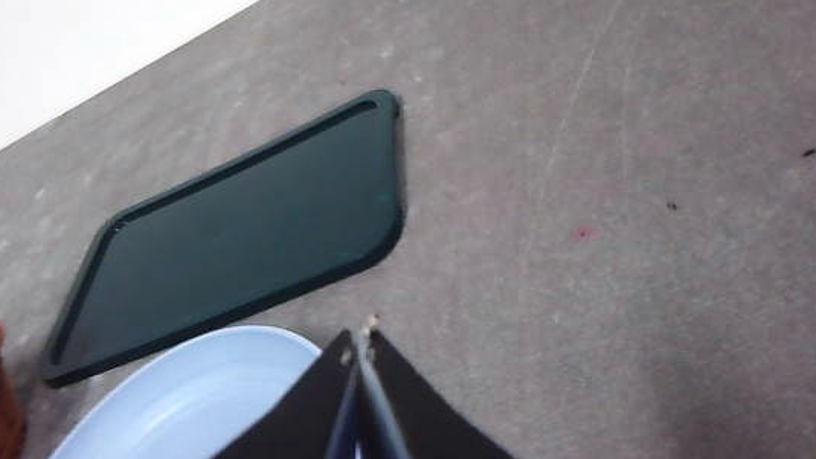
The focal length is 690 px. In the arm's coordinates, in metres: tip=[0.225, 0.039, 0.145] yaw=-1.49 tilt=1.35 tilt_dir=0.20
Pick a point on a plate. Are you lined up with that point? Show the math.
Plate: pixel (188, 410)
Spot straight below the gripper: below the image
Gap right in the image ≈ -0.171 m
Gap up in the image ≈ 0.147 m
Image right, in the arm's axes = (cos(yaw), sin(yaw)) = (cos(-1.49), sin(-1.49)) = (0.081, -0.997)
Image up, in the arm's axes = (-sin(yaw), cos(yaw)) = (0.997, 0.081)
Move = gap right · image right + gap up · image up = -0.171 · (0.081, -0.997) + 0.147 · (0.997, 0.081) = (0.133, 0.182) m
Target = tip + move = (0.225, 0.039) + (0.133, 0.182) = (0.358, 0.221) m
Length of the move = √(0.133² + 0.182²) = 0.225 m
Lined up (within 0.02 m)? 0.225 ≥ 0.02, so no
